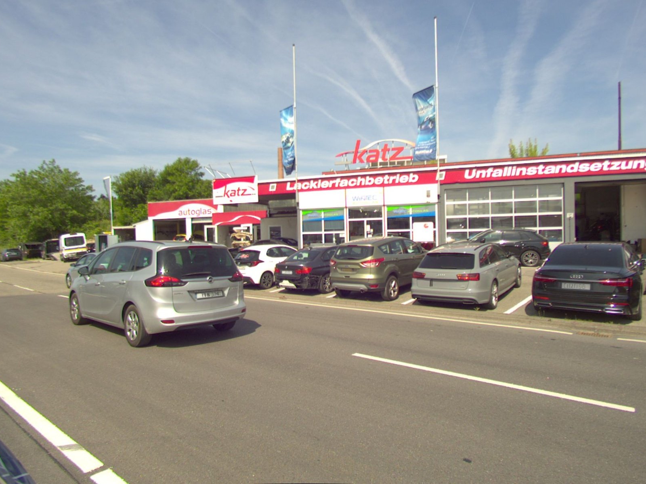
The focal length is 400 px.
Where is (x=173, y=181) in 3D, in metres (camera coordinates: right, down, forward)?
(-17.49, -6.84, 46.23)

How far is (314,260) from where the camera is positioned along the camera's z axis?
12.7 meters

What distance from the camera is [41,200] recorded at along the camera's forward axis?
49408 millimetres

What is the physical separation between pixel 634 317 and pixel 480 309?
2.65 m

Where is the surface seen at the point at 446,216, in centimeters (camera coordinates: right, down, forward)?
(628, -124, 2076)

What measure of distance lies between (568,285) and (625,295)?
88 centimetres

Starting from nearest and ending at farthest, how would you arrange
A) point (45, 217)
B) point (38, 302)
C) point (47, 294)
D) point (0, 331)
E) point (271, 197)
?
point (0, 331), point (38, 302), point (47, 294), point (271, 197), point (45, 217)

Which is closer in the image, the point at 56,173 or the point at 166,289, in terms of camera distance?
the point at 166,289

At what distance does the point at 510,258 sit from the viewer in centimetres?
1128

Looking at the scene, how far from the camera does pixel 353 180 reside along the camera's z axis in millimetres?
21800

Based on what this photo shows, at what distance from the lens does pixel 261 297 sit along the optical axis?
5.75m

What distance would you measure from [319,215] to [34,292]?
13.6m

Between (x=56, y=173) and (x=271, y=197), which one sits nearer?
(x=271, y=197)

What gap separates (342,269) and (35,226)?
54.9 m

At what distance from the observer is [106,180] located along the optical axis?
128 ft

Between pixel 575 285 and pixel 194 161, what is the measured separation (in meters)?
45.1

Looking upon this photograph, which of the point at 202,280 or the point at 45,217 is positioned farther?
the point at 45,217

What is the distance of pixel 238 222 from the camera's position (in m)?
32.7

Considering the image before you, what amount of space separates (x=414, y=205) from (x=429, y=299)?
40.1 ft

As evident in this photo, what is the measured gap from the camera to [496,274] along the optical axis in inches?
370

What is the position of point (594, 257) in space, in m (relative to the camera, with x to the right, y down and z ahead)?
(5.10, 0.27, 7.79)

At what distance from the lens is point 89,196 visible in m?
56.5

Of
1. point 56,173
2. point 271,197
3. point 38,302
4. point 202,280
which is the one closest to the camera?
point 202,280
